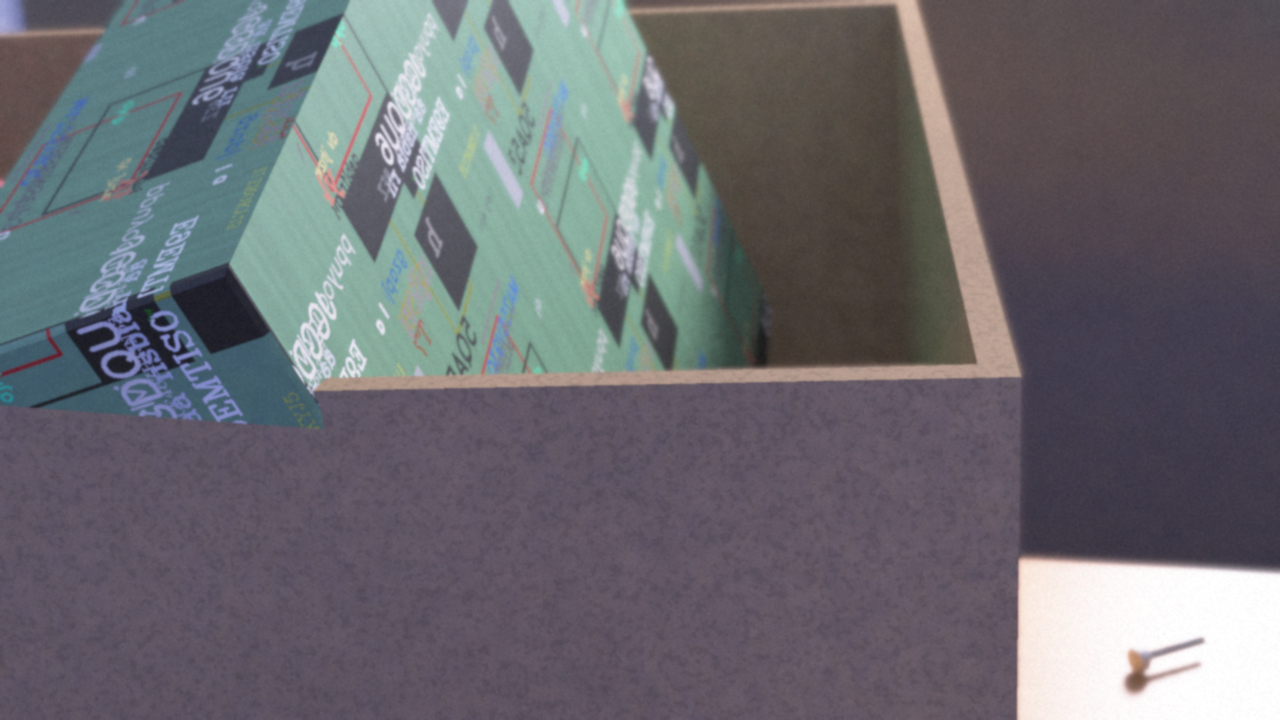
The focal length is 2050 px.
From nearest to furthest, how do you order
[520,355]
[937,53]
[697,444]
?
[697,444] → [520,355] → [937,53]

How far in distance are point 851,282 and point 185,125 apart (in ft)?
0.95

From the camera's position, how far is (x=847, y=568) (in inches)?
10.69

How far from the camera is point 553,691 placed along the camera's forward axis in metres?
0.28

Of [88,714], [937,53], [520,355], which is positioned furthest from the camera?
[937,53]

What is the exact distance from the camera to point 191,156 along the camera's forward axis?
0.29 m

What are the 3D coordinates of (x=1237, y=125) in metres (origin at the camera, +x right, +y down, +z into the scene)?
(0.238, -0.094, 0.820)

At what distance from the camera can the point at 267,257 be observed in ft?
0.88

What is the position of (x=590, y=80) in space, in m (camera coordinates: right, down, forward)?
(-0.010, -0.057, 0.422)

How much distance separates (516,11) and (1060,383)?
529 millimetres

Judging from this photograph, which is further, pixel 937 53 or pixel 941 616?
pixel 937 53

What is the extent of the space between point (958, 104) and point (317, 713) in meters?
0.61

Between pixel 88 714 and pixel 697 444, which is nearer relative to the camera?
pixel 697 444

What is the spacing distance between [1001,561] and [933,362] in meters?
0.12

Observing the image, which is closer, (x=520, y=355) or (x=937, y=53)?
(x=520, y=355)

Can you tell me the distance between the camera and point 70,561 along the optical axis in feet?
0.92

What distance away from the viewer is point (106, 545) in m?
0.28

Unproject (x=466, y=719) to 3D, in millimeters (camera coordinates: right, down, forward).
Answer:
(-24, 50, 283)

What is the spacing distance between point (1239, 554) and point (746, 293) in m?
0.46

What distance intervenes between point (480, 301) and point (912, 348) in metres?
0.17

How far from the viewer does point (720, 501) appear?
10.62 inches

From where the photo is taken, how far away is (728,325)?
0.47 metres

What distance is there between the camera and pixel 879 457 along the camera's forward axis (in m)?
0.27
